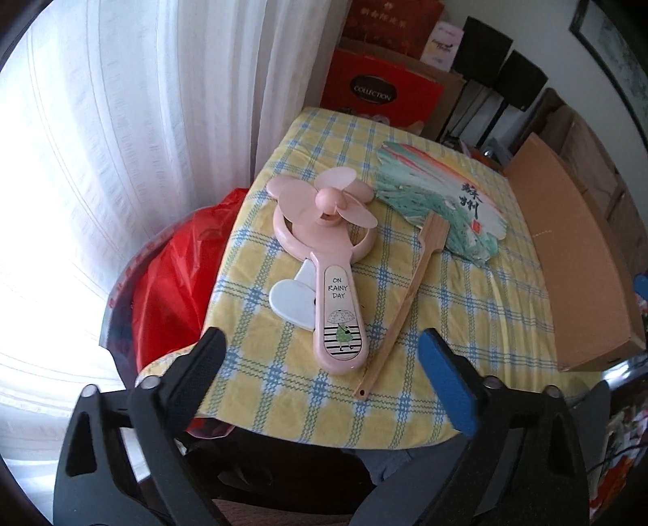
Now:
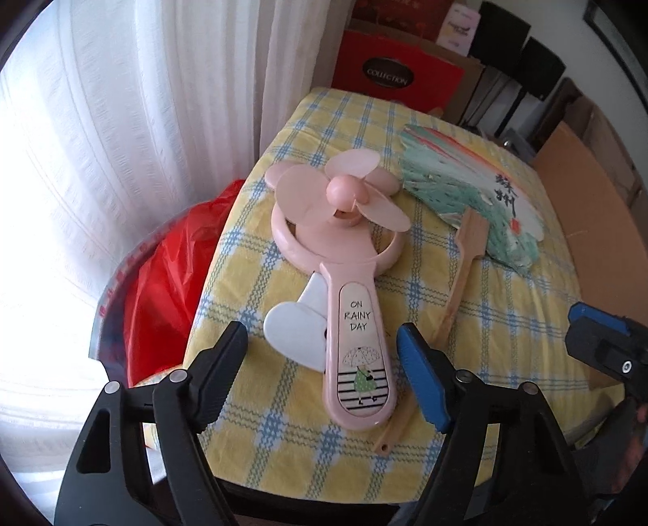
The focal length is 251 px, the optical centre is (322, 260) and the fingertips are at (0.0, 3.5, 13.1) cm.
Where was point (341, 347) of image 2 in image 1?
[326, 309]
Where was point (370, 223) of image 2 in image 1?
[349, 224]
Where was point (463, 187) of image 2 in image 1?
[429, 195]
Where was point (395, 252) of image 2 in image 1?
[367, 245]
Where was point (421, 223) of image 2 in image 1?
[390, 224]
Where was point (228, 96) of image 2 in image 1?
[231, 116]
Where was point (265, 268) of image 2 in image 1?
[268, 257]
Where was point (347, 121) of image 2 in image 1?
[333, 140]
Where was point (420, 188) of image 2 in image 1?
[391, 197]
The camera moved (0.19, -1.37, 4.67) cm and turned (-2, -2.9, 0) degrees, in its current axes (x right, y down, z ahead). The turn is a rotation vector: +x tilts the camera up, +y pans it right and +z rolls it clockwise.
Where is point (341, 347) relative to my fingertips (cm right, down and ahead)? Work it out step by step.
Same point in image 1: (326, 309)
Lens distortion: small
With the camera's turn undone = (326, 309) rotated by (2, 2.9, 0) degrees = (339, 300)
Shift in y = 300 − 347 = -47 px
Pixels from centre = 300 − 260 = 40 px
Depth = (focal length × move down − pixels from centre × move ahead) ÷ shift = (251 × (-1.37) − 40 × 4.67) ÷ (-47) = (-343.87 − 186.8) ÷ (-47) = -530.67 ÷ (-47) = 11.3 cm
Right of the camera ≈ 0.9 cm
Down from the camera ≈ 4.1 cm
Offset = (right, down, depth) − fingertips = (0.9, 4.1, 11.3) − (0.0, 3.5, 13.1) = (0.9, 0.6, -1.8) cm
Would closing now pinch that exact spot? yes
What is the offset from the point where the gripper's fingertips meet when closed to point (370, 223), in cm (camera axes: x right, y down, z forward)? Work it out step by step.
Same point in image 1: (349, 224)
Lens distortion: small
With the camera's turn undone = (349, 224) rotated by (2, 2.9, 0) degrees = (362, 215)
Shift in x = 362 − 370 = -8 px, too small to triangulate
Estimated depth ≈ 14.9 cm
Right of the camera = (x − centre x) × depth ÷ focal length = (370 − 322) × 14.9 ÷ 251 = 2.8 cm
Down from the camera = (y − centre y) × depth ÷ focal length = (223 − 260) × 14.9 ÷ 251 = -2.2 cm
Offset = (right, down, depth) − fingertips = (2.8, -2.2, 14.9) − (0.0, 3.5, 13.1) = (2.8, -5.7, 1.8) cm
Would closing now pinch that exact spot? no
